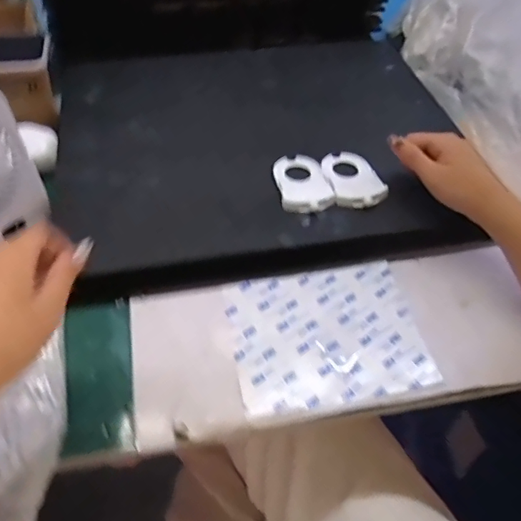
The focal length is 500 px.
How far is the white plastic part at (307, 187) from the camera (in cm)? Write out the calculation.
Edge pixels: (275, 185), (330, 185)
Actual size ≈ 5.9 cm
Size in the image = 330 − 275 = 55 px
Distance from the camera = focal length × actual size ÷ size in the image = 500 × 5.9 ÷ 55 = 53.6 cm
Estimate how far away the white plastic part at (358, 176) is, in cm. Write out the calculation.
Edge pixels: (322, 159), (386, 196)
Actual size ≈ 8.2 cm
Size in the image = √((386 − 322)² + (196 − 159)²) = 74 px
Distance from the camera = focal length × actual size ÷ size in the image = 500 × 8.2 ÷ 74 = 55.4 cm
